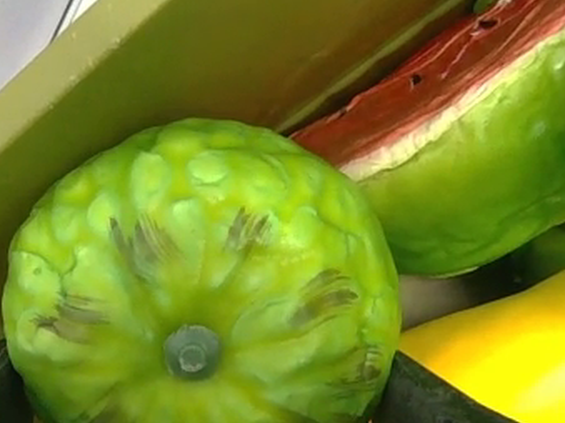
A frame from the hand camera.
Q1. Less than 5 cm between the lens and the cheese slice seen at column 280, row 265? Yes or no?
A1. This image doesn't seem to have a cheese slice in it.

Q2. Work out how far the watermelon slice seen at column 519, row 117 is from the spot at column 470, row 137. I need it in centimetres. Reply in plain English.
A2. The real-world distance between the watermelon slice seen at column 519, row 117 and the spot at column 470, row 137 is approximately 1.0 cm.

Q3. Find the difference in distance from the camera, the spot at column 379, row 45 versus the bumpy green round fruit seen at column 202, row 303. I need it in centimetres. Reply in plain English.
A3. The depth of the spot at column 379, row 45 exceeds that of the bumpy green round fruit seen at column 202, row 303 by 8.4 cm.

